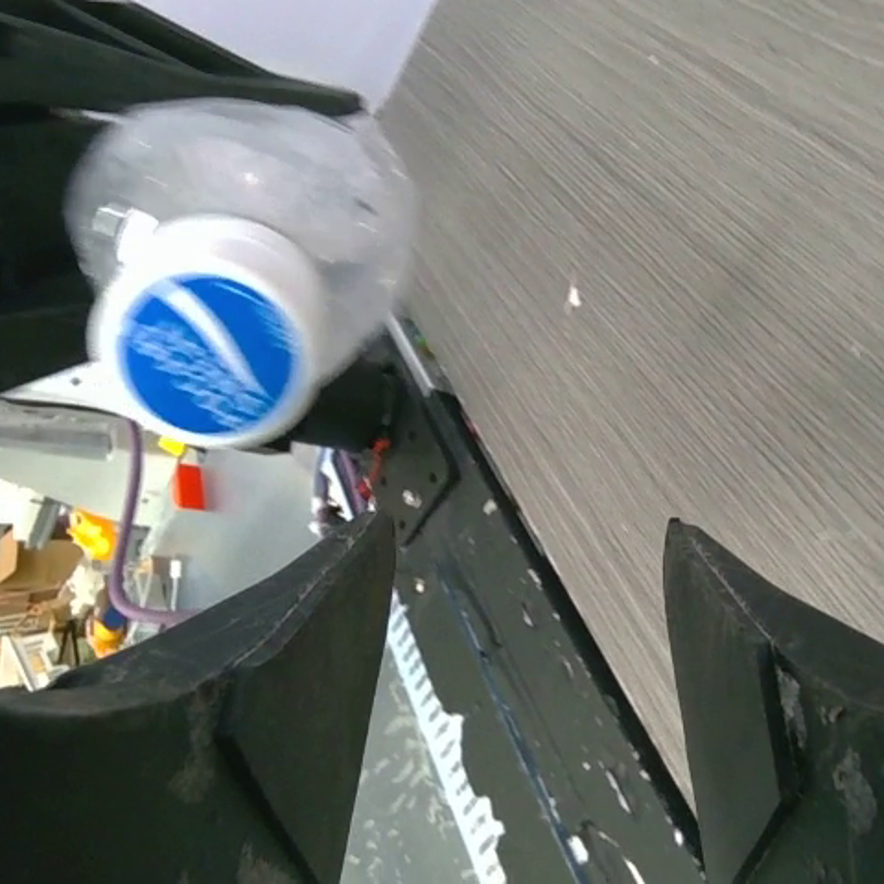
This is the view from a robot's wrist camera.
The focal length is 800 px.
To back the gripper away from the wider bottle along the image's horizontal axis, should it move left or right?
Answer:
right
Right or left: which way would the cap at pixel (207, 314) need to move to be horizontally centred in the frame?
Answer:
right
